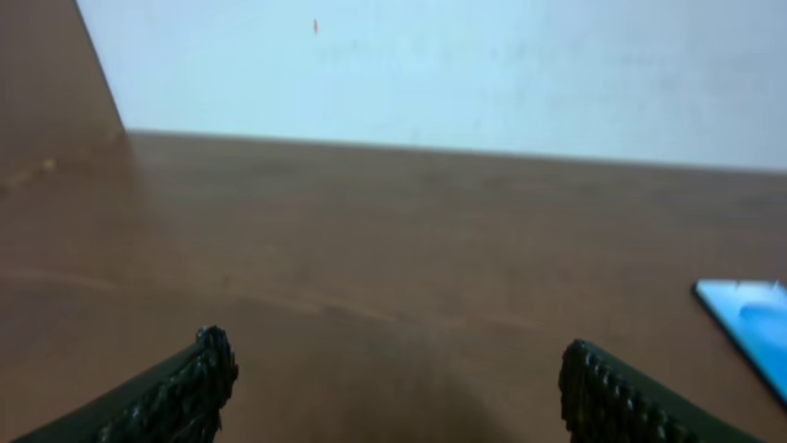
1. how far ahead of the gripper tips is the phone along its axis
Around 0.191 m
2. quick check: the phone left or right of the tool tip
Right
